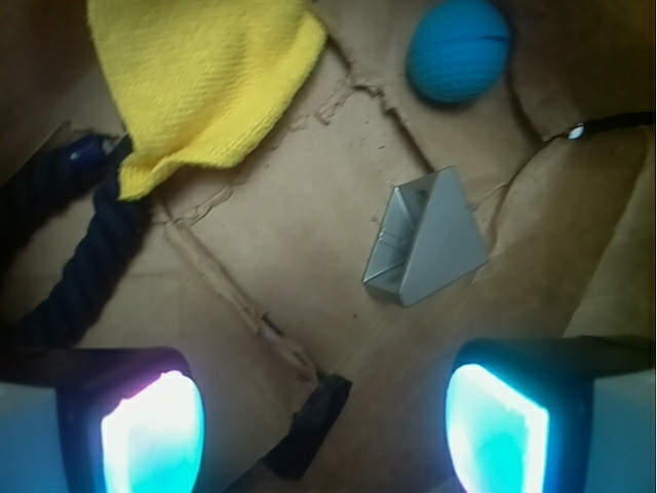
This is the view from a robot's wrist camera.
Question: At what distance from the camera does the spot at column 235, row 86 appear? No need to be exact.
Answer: 0.13 m

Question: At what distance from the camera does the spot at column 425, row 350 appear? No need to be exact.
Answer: 0.17 m

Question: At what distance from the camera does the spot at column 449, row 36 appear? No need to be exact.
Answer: 0.13 m

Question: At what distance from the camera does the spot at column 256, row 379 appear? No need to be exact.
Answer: 0.16 m

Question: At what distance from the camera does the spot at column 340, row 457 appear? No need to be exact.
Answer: 0.17 m

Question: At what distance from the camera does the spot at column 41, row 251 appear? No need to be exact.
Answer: 0.14 m

